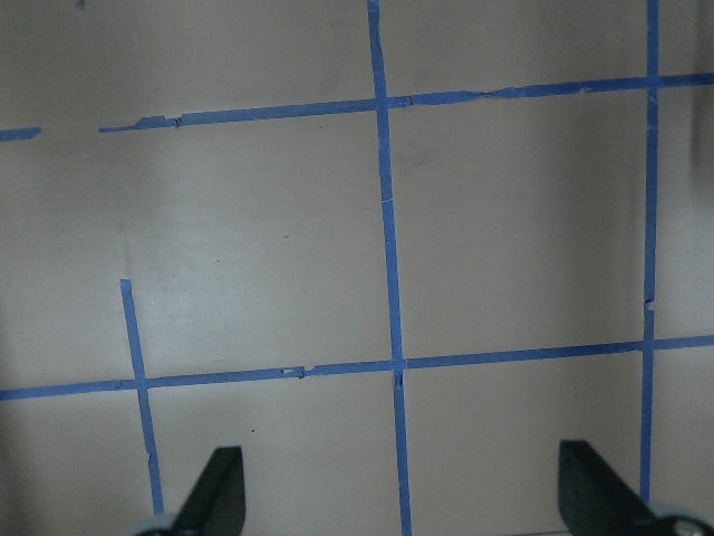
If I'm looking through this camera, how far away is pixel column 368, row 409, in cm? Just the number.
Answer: 50.3
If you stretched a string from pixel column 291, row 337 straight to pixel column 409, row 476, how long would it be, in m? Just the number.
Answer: 0.184
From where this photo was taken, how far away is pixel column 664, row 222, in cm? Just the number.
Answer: 47.4
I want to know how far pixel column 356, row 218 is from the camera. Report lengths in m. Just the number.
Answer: 0.471
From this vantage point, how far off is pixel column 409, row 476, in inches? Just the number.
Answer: 20.3
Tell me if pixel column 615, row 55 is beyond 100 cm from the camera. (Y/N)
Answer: N.
